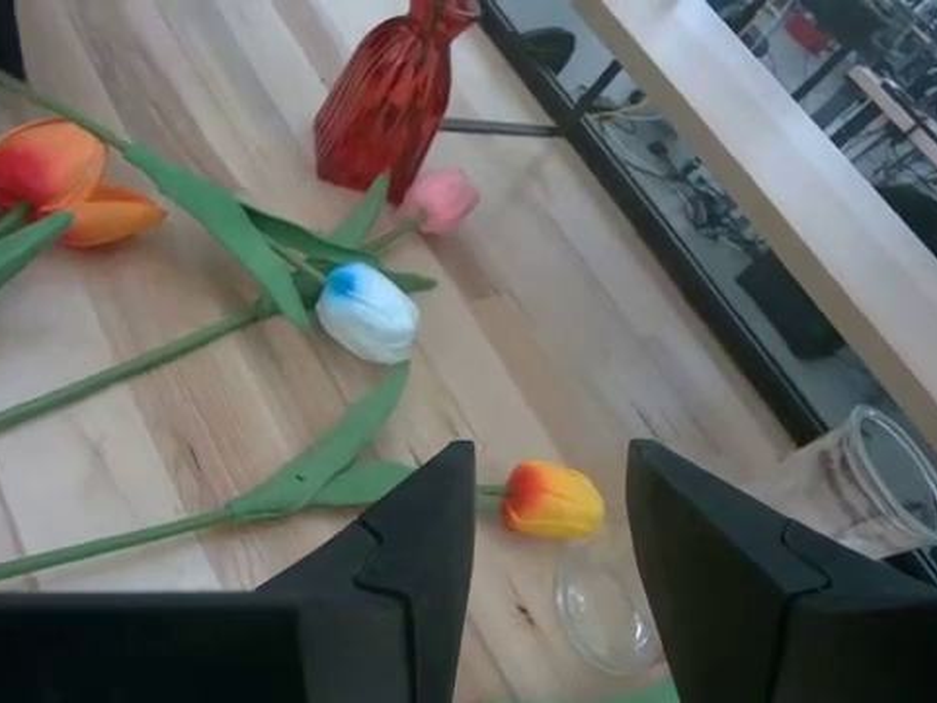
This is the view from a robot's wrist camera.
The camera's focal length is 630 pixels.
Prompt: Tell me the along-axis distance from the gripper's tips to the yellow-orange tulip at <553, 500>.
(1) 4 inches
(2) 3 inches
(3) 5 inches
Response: 3

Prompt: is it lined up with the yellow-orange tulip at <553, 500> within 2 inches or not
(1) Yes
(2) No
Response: 2

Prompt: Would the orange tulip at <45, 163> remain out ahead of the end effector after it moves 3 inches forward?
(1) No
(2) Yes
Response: 2

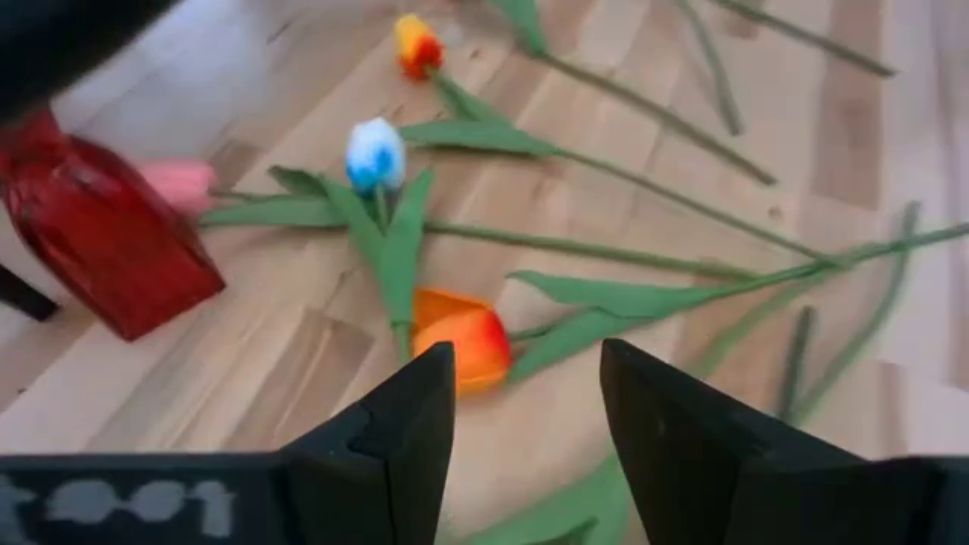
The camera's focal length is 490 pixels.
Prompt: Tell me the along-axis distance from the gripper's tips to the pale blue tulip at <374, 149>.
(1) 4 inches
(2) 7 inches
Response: 2

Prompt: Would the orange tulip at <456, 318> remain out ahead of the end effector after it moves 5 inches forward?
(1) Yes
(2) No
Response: 2

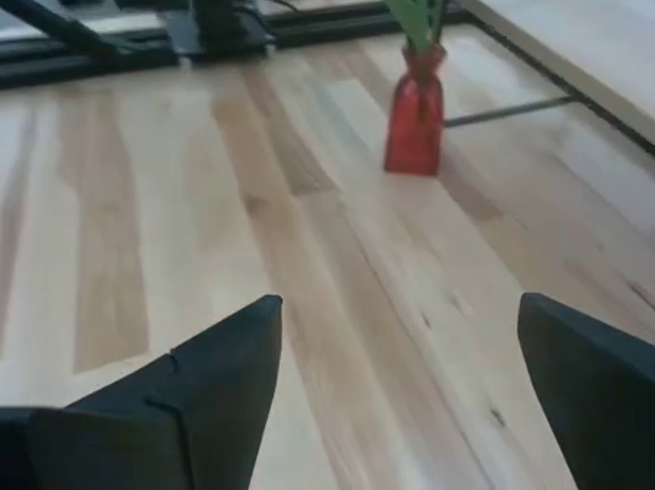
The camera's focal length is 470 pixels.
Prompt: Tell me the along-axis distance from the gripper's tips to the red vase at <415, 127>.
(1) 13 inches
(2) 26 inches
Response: 1

